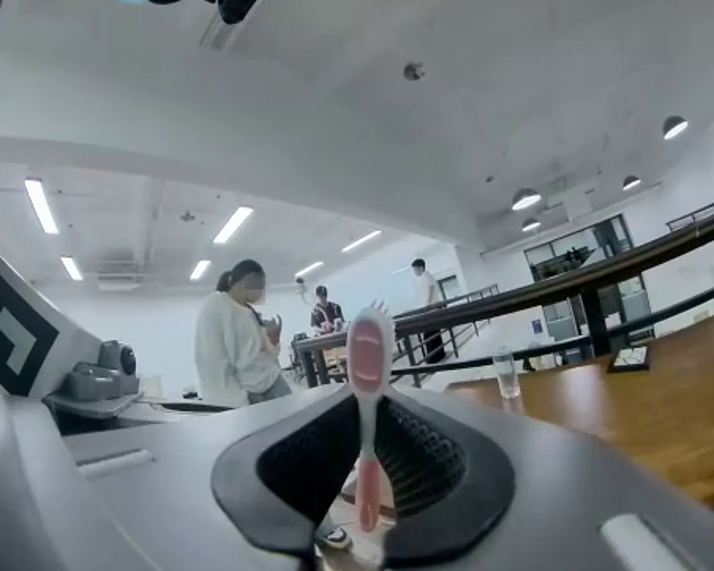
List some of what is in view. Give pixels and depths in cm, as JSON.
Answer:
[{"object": "pink toothbrush", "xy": [370, 442], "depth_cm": 10.0}]

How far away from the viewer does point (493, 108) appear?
266.5cm

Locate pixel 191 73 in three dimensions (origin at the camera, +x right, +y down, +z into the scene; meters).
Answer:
(-1.278, -1.541, 1.196)

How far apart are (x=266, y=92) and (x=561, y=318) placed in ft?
26.278

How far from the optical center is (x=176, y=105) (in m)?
1.137

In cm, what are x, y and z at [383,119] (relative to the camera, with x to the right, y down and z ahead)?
(33.2, -221.6, 274.3)

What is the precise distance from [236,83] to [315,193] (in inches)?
46.58

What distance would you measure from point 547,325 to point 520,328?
0.817 meters

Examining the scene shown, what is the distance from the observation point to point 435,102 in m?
2.529

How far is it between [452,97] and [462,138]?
37.47 inches

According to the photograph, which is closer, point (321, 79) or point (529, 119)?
point (321, 79)

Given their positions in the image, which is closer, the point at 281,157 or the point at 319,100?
the point at 281,157

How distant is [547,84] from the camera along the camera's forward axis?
216.3 cm

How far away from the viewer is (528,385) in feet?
1.988

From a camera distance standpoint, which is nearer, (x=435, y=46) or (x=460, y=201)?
(x=435, y=46)

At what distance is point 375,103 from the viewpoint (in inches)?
97.30

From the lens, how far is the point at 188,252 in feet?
16.904

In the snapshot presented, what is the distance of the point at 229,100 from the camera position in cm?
142.4
